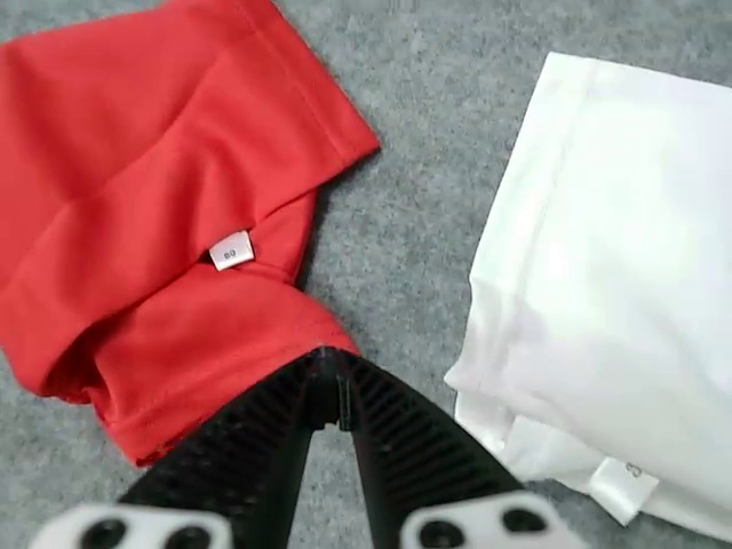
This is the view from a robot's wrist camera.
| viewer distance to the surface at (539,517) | 7.6 cm. |
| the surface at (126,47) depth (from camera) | 22.1 cm. |
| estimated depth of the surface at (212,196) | 20.9 cm. |
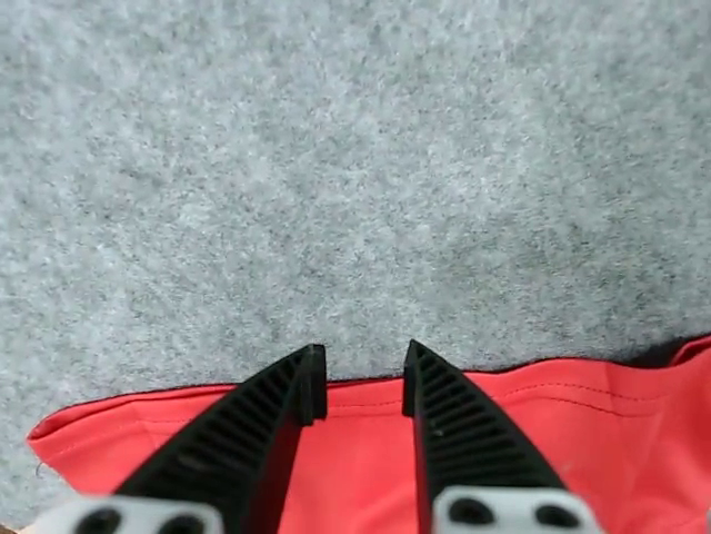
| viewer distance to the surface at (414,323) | 18.6 cm. |
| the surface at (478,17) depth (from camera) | 13.7 cm. |
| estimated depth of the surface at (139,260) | 17.7 cm. |
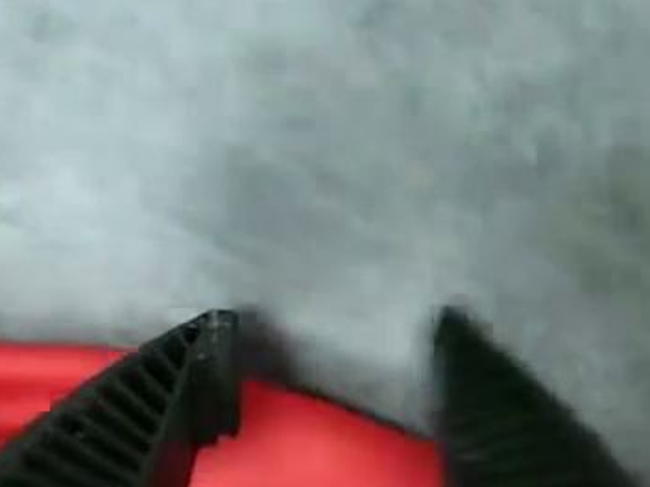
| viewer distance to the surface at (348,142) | 12.0 cm. |
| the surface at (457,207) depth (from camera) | 12.5 cm. |
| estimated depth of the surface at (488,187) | 12.4 cm. |
